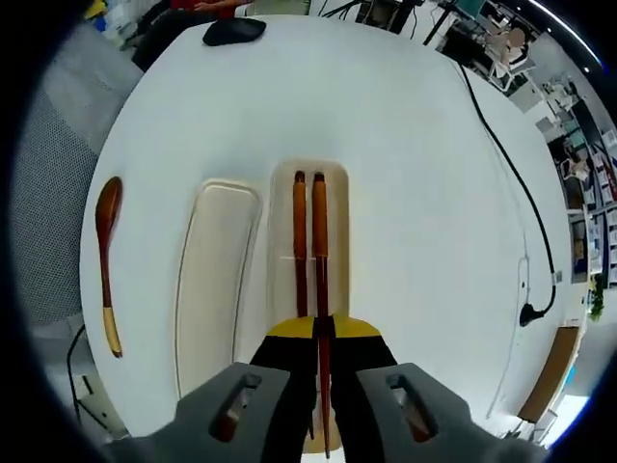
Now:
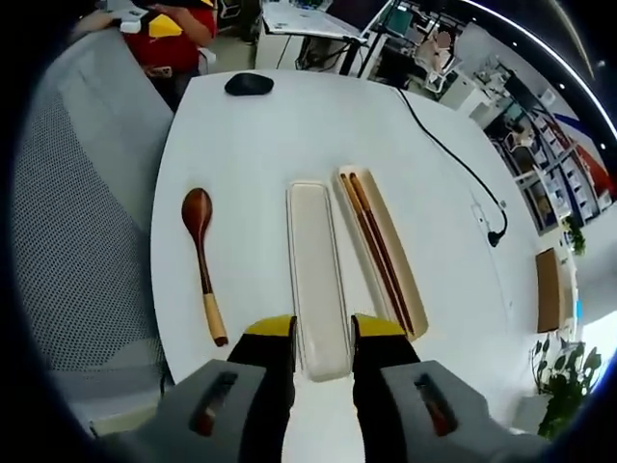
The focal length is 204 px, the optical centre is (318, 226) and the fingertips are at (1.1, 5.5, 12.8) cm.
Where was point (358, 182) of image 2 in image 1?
[323, 191]
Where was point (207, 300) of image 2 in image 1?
[106, 314]
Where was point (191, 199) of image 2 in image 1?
[105, 194]
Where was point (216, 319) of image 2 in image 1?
[112, 334]
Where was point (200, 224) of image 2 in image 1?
[106, 229]
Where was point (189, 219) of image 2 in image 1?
[99, 221]
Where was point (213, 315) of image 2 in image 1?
[110, 330]
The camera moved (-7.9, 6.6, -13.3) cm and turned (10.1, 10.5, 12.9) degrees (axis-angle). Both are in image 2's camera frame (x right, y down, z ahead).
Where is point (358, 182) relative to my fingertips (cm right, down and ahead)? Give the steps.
In image 1: (323, 191)
Lens distortion: small
Corrected for the turn = (323, 191) rotated by (-10.1, -10.5, -12.9) degrees = (282, 231)
Disparity in x = 282 − 358 = -76 px
Pixels from centre = 282 − 318 = -36 px
Depth = (focal length × move right − pixels from centre × move ahead) / disparity = (204 × (-7.9) − (-36) × (-13.3)) / (-76) = (-1611.6 − 478.8) / (-76) = -2090.4 / (-76) = 27.5 cm
Right of the camera = (x − centre x) × depth / focal length = (358 − 318) × 27.5 / 204 = 5.4 cm
Down from the camera = (y − centre y) × depth / focal length = (182 − 226) × 27.5 / 204 = -5.9 cm
Offset = (right, down, depth) − fingertips = (5.4, -5.9, 27.5) − (1.1, 5.5, 12.8) = (4.3, -11.4, 14.7) cm
If I closed now, would that point be between the fingertips? no
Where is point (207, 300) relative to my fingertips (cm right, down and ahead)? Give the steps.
In image 1: (106, 314)
Lens distortion: too large to triangulate
Depth ≈ 17.4 cm
Right of the camera ≈ -11.1 cm
Down from the camera ≈ 7.5 cm
Offset = (right, down, depth) − fingertips = (-11.1, 7.5, 17.4) − (1.1, 5.5, 12.8) = (-12.2, 2.0, 4.6) cm
If I closed now, would that point be between the fingertips? no
